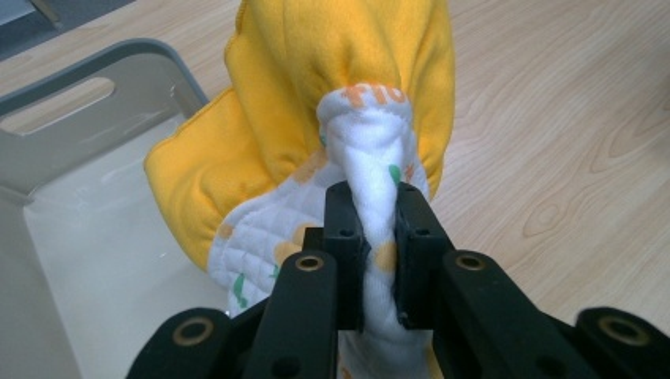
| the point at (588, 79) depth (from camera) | 14 inches. |
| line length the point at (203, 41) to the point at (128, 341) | 12 inches. |
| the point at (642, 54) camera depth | 15 inches. |
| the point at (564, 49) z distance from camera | 15 inches. |
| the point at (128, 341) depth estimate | 10 inches. |
